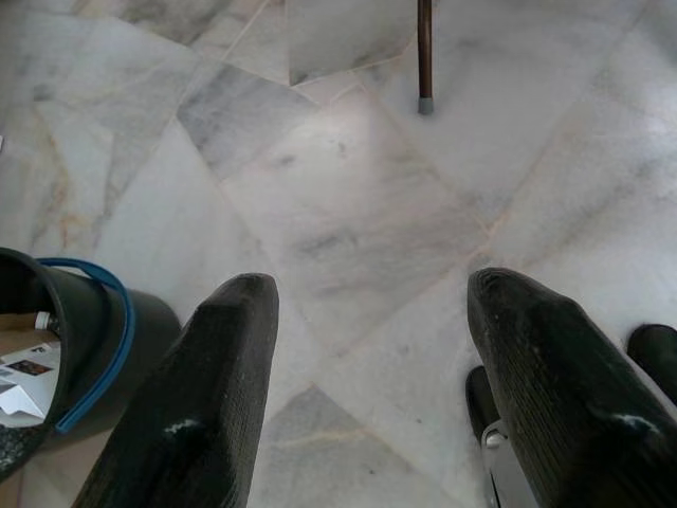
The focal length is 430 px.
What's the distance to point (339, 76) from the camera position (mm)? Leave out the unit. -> 741
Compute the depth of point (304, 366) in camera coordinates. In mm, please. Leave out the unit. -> 677
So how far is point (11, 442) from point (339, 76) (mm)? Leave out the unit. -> 706
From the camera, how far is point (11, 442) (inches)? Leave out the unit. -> 20.9
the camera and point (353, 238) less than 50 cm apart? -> no
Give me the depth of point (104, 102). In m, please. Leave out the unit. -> 0.868
